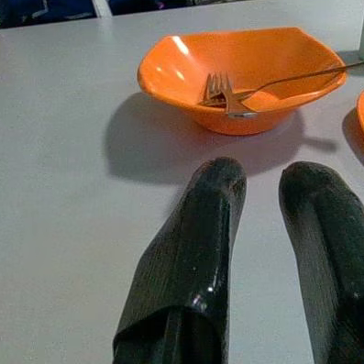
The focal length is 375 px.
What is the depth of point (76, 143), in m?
0.342
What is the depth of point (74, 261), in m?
0.230
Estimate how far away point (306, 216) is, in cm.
8.0
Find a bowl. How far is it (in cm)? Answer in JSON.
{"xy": [237, 80], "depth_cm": 40.3}
